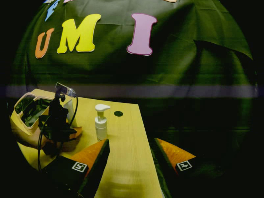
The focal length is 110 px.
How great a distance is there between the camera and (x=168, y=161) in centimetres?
8.9

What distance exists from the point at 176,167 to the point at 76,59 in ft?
2.817

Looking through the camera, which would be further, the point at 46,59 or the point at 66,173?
the point at 46,59

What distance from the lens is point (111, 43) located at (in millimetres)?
644

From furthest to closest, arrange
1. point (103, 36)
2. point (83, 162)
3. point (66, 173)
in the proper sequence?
point (103, 36) > point (83, 162) > point (66, 173)

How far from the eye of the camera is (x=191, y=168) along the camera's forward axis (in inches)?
2.55

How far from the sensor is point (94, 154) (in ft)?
0.340

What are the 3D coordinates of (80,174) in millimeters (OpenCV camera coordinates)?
(-41, 68, 58)

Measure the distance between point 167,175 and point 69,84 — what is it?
0.905 meters

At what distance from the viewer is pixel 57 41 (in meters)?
0.584

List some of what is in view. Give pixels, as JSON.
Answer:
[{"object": "table", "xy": [125, 158]}, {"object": "pump bottle", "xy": [101, 123]}, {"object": "suitcase", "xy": [29, 112]}]

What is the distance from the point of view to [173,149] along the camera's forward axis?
0.113 metres

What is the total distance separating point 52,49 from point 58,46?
0.055m

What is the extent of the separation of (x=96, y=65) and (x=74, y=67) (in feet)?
0.566

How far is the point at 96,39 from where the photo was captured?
62.3 cm

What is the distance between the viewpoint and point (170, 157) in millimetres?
97

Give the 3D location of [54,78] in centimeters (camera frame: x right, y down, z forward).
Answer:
(-64.3, -20.1, 72.0)

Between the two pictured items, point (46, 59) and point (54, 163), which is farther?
point (46, 59)
